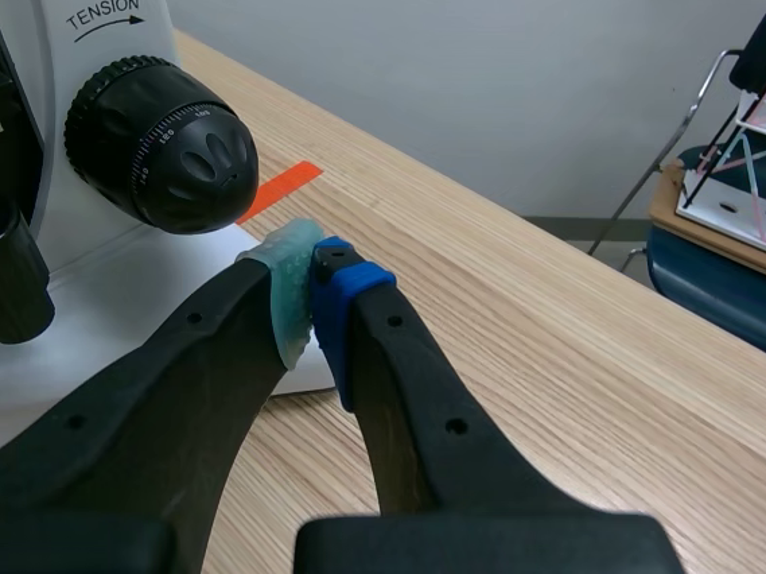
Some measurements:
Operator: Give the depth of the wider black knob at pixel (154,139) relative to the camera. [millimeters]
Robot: 173 millimeters
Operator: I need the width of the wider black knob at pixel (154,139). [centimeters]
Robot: 6.9 centimeters
